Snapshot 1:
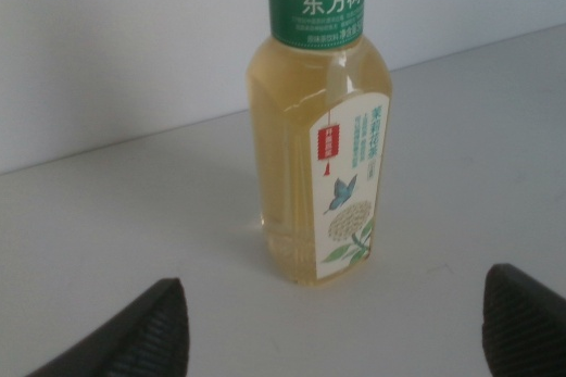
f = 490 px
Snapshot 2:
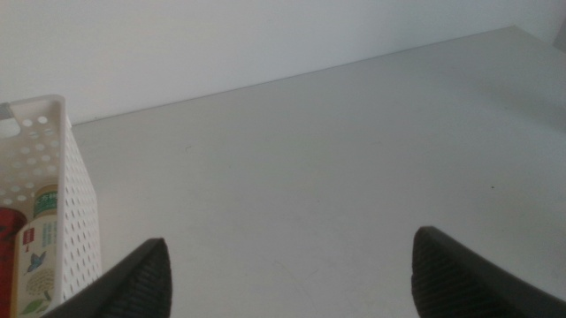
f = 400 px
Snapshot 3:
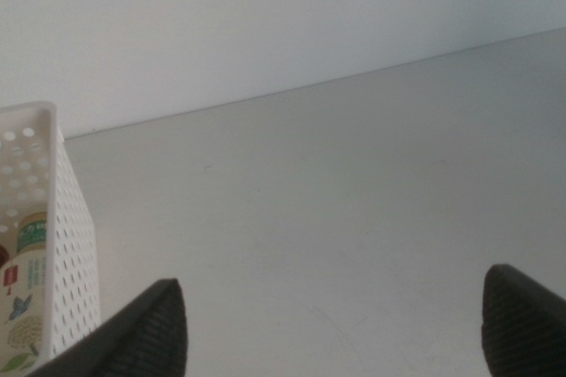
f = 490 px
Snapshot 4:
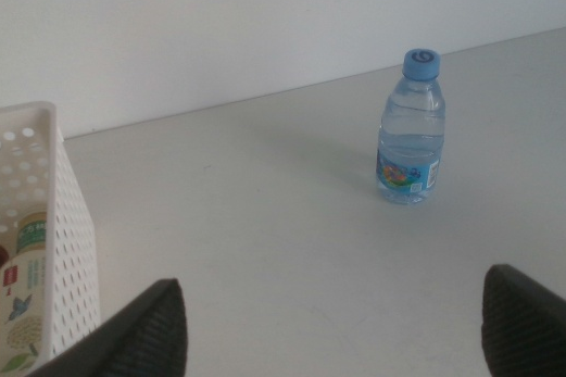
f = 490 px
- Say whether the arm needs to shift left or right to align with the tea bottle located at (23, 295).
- Left.
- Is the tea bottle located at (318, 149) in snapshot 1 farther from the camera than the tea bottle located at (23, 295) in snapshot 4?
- No.
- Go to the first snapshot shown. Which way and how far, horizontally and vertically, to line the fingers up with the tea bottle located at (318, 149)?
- 0.6 centimeters left, 0.4 centimeters up.
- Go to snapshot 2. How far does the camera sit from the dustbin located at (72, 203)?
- Around 34.6 centimeters.
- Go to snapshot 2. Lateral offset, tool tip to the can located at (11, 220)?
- 30.2 centimeters left.
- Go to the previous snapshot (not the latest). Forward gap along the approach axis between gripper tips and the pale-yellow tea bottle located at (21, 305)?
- Around 21.1 centimeters.
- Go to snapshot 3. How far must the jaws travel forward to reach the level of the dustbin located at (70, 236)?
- Around 23.2 centimeters.
